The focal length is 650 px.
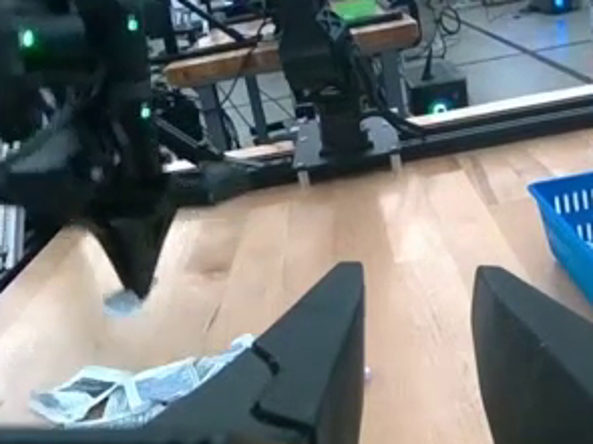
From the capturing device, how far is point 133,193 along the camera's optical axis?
0.452 m

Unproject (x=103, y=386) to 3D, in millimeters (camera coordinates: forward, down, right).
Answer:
(451, 109, -127)

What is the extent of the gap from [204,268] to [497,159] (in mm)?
341

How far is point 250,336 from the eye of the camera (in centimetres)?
48.2

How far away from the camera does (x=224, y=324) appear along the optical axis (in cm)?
50.3

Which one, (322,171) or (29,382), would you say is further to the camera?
(322,171)

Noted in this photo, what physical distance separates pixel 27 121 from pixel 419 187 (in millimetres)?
401

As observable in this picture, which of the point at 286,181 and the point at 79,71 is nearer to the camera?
the point at 79,71

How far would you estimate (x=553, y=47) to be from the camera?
11.322 ft

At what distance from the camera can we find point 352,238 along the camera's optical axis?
0.597m

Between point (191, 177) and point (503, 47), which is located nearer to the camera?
point (191, 177)

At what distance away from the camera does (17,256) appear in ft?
2.154

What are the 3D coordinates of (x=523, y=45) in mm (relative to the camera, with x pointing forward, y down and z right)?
(3628, -1025, 1318)

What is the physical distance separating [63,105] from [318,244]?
26.2 centimetres

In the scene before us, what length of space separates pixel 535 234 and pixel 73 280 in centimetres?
41.9

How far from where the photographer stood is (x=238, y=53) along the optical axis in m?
1.671

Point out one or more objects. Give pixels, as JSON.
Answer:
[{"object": "sachet", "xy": [123, 302]}]

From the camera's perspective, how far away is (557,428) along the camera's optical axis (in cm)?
7.0
